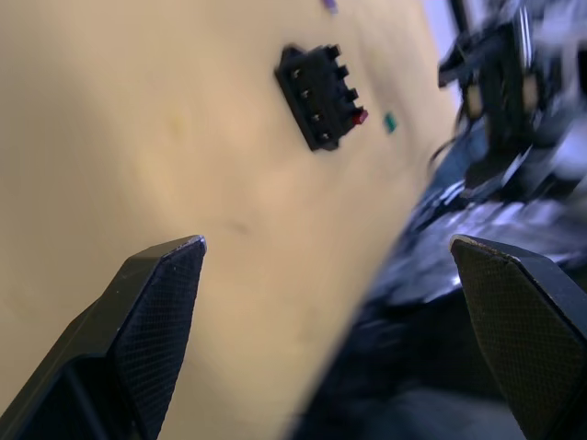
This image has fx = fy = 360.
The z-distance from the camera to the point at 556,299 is 6.3 cm.
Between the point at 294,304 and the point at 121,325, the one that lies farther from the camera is the point at 294,304.
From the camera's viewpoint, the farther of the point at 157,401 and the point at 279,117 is the point at 279,117.
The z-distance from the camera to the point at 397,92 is 42.3 cm.
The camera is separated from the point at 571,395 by 5.9 cm.
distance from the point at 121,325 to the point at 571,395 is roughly 7.6 cm
